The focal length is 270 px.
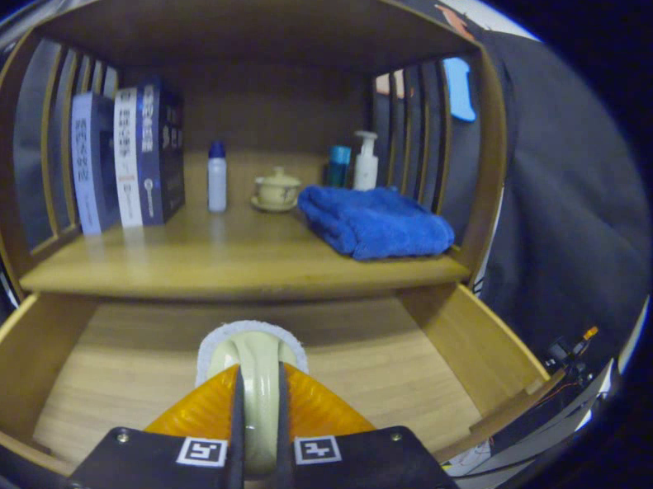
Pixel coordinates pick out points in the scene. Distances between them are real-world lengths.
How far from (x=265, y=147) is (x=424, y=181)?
0.308 meters

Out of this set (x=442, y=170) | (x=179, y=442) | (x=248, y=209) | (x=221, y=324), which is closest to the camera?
(x=179, y=442)

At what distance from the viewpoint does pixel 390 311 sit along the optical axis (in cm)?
40.4

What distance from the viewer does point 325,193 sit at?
37.9cm

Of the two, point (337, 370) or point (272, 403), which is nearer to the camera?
point (272, 403)

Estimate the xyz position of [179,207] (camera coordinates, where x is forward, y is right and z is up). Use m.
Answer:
(0.438, -0.263, 0.084)

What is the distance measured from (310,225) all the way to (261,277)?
0.155 metres

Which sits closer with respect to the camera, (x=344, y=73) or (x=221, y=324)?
(x=221, y=324)

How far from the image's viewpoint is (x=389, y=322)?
0.376 m

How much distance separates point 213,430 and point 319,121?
1.926ft

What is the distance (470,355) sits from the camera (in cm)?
26.7

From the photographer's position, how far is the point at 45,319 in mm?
153

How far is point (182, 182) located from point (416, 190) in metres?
0.422

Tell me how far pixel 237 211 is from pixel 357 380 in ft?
1.188

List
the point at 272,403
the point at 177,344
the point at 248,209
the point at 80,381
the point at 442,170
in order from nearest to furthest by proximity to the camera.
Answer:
the point at 272,403 < the point at 80,381 < the point at 177,344 < the point at 442,170 < the point at 248,209

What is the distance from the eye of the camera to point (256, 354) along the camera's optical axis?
139 mm

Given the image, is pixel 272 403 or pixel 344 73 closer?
pixel 272 403

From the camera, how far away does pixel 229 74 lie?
1.343 ft

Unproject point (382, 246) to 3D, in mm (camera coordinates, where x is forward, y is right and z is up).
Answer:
(297, 63, -1)

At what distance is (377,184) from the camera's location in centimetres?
55.1

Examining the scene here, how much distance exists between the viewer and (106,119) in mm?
253

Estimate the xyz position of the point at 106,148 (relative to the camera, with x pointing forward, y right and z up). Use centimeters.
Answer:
(27.0, -30.2, 17.5)

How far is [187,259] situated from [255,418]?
0.209m
